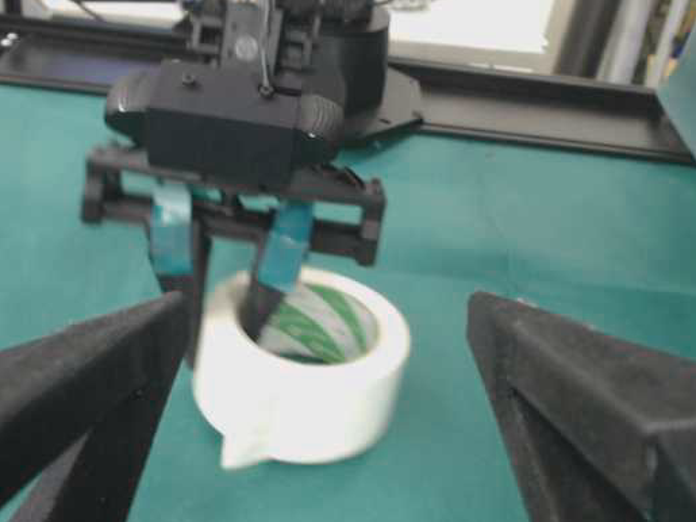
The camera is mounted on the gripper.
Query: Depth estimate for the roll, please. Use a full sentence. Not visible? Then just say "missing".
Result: From the lens, the roll is about 18.6 inches away.
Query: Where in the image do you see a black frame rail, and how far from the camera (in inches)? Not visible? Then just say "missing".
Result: 519,95, 36.3 inches
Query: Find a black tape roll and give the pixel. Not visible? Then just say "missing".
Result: missing
